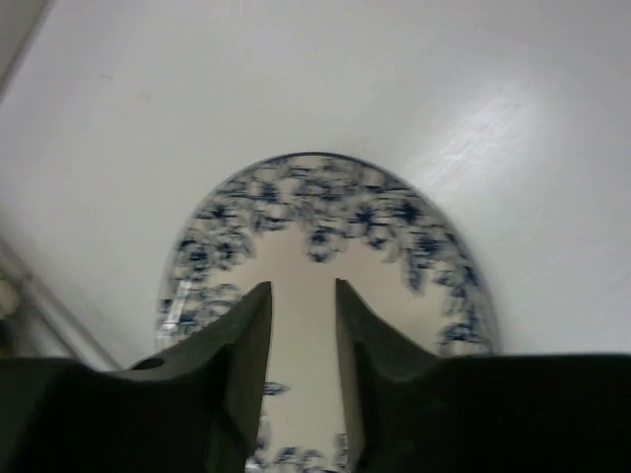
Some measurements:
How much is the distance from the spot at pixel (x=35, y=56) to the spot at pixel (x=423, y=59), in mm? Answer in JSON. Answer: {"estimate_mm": 431}
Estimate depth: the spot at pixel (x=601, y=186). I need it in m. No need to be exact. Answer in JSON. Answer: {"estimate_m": 0.17}
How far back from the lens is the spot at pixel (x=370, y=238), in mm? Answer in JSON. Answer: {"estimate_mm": 212}
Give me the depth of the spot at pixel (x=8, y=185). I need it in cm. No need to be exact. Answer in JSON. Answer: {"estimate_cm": 43}
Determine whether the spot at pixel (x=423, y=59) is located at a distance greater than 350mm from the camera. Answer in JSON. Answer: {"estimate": false}
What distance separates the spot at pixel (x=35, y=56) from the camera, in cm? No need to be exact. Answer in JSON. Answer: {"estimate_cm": 42}
